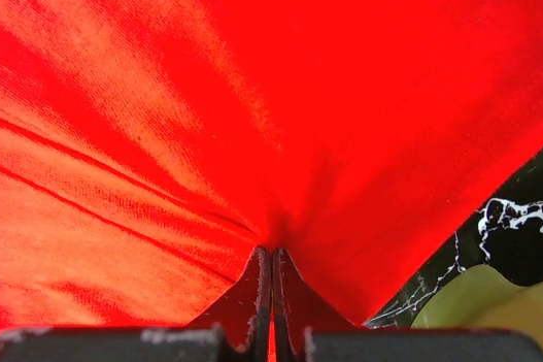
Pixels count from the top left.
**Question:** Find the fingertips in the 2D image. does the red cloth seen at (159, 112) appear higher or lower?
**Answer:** higher

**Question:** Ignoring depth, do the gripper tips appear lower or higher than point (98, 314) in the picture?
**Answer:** higher

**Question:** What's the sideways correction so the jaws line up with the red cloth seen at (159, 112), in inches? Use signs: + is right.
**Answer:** -1.3

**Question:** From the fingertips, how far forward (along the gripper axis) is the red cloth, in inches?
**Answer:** 0.6

